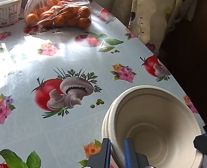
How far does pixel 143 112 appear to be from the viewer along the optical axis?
0.598ft

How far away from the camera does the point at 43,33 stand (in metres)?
0.345

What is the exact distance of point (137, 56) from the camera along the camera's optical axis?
0.356 m

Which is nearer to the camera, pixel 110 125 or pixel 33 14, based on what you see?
pixel 110 125

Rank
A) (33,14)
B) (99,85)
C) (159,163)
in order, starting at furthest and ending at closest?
1. (33,14)
2. (99,85)
3. (159,163)

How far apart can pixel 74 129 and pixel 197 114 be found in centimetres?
27.0

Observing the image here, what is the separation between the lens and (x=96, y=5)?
1.546ft

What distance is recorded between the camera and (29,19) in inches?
13.01

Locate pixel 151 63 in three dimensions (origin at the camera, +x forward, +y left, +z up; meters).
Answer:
(0.340, -0.119, 0.054)

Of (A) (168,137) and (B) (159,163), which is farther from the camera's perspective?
(A) (168,137)

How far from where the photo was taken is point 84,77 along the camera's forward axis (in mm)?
260

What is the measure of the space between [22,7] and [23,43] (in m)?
0.338

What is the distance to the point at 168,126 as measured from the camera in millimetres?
180

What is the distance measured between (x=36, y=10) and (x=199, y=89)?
0.973 meters

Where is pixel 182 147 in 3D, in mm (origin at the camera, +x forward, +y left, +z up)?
(154, -108, -83)

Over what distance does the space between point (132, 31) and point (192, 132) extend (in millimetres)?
471

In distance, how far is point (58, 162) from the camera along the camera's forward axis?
0.501 ft
